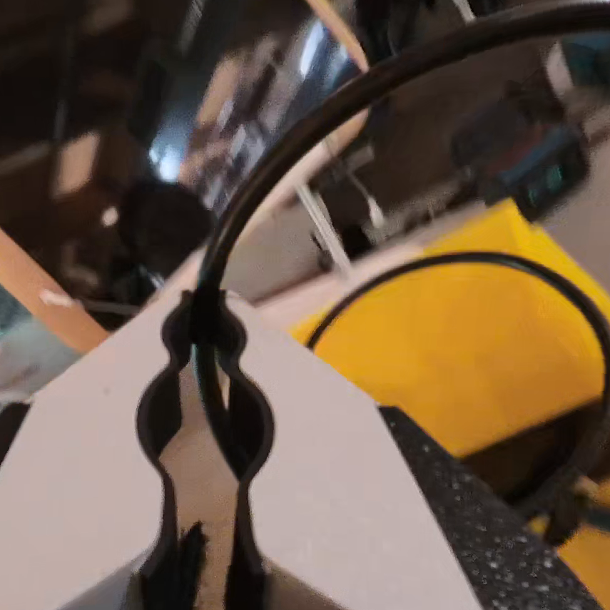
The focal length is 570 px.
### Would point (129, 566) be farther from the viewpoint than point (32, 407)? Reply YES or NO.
NO.

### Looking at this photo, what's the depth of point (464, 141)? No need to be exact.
~55 centimeters.

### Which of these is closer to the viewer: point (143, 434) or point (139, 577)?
Point (139, 577).

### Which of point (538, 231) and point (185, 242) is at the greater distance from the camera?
Point (185, 242).

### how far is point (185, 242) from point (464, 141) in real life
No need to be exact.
~26 centimeters.

